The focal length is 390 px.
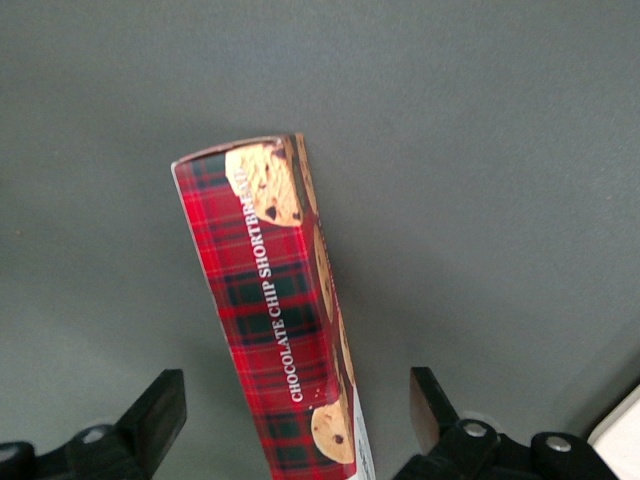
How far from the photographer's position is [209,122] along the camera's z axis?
0.207 metres

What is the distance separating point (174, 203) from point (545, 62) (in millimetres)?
211

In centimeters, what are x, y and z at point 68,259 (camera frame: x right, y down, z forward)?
(-15.2, 0.8, 23.0)

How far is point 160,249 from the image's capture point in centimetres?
22.7

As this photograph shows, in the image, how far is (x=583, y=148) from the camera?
20.8 cm

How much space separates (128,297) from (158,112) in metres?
0.112

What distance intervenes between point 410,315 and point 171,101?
0.597 ft

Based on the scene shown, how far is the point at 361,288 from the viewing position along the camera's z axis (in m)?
0.233

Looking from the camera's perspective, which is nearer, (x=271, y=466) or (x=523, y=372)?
(x=271, y=466)

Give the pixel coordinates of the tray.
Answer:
[625,440]

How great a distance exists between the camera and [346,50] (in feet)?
0.642

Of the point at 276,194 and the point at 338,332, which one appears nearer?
the point at 276,194

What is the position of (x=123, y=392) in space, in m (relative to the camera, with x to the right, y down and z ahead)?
(-0.132, 0.098, 0.256)

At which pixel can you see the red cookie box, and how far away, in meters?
(271,280), 0.142 meters

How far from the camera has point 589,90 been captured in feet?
0.655

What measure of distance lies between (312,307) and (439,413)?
0.056 m

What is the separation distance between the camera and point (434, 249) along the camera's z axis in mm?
225

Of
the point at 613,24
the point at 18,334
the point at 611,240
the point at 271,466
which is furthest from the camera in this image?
the point at 18,334

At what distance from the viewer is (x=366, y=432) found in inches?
9.43
